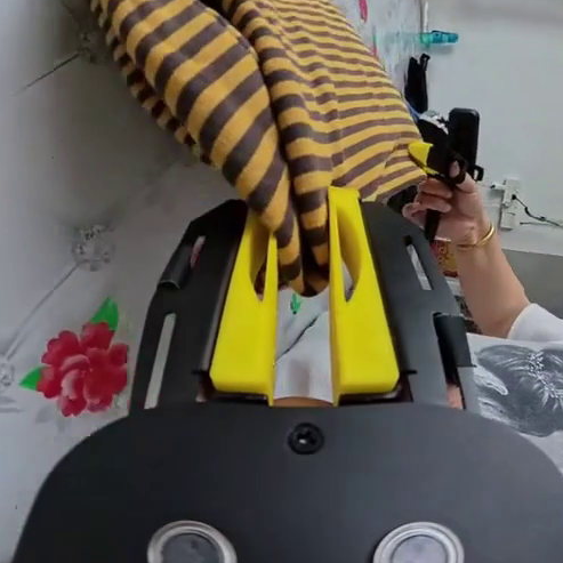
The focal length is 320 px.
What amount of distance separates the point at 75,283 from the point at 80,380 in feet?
0.239

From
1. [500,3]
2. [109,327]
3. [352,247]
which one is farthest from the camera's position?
[500,3]

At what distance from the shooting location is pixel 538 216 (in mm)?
1421

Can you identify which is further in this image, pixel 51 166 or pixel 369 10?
pixel 369 10

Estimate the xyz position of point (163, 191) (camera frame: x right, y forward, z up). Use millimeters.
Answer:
(-93, 236, 66)

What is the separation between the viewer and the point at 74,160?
16.6 centimetres

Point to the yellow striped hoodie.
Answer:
[241,43]

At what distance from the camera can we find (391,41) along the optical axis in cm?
78.6

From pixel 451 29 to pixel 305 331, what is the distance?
187.1cm

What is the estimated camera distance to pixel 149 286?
24.8 cm

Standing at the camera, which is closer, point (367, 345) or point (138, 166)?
point (367, 345)

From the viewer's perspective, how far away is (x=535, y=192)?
54.48 inches

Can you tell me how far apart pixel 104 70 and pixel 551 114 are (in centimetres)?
198.7

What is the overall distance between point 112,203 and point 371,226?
0.592ft

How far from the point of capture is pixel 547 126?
3.926ft

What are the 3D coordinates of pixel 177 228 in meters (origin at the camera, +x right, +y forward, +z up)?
(-0.087, 0.260, 0.041)

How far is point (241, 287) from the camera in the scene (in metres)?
0.086

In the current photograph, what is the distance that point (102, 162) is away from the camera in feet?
0.600
